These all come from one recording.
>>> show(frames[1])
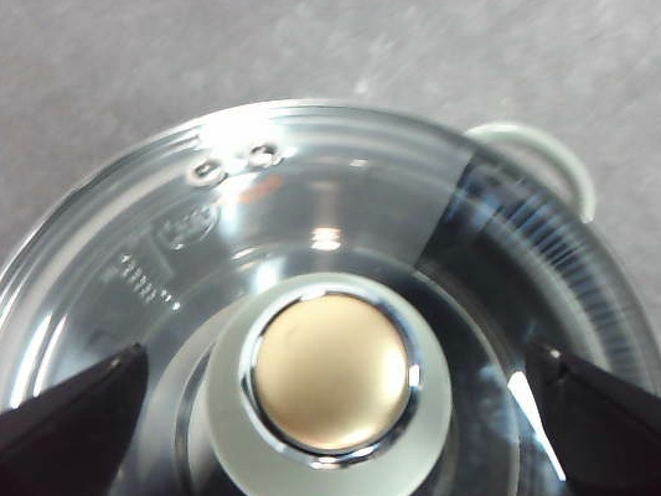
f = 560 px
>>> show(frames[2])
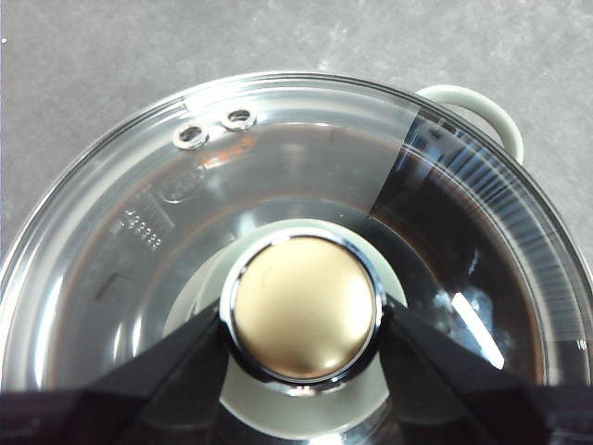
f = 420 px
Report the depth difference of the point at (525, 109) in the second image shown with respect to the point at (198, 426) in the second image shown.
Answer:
The point at (525, 109) in the second image shown is farther by 10.6 in.
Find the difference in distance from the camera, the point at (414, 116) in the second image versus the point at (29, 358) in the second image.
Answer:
Something like 1.3 in.
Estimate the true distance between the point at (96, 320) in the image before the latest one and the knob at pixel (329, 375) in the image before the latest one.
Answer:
Just about 4.8 in.
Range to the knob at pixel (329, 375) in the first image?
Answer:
It's roughly 5.5 in from the lens.
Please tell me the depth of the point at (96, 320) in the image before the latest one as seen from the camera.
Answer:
8.7 in, roughly.
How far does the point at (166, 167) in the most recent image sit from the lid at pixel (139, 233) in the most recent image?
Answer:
Best guess: 1.3 in.
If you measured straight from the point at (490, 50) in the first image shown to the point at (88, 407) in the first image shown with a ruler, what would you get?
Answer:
Roughly 16.2 in.
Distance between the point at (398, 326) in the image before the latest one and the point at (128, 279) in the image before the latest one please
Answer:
Estimated: 5.0 in.
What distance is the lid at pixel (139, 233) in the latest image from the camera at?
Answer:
Roughly 7.5 in from the viewpoint.
